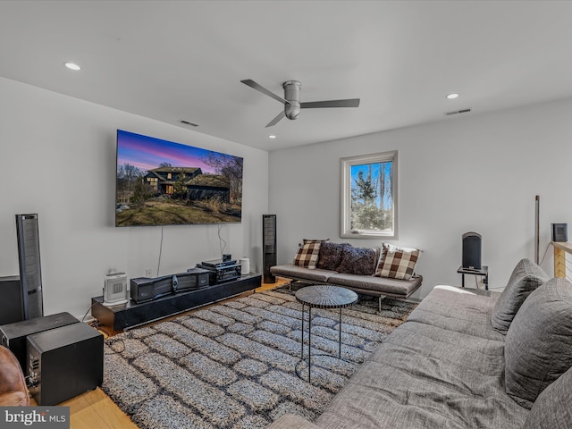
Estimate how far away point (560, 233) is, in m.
2.980
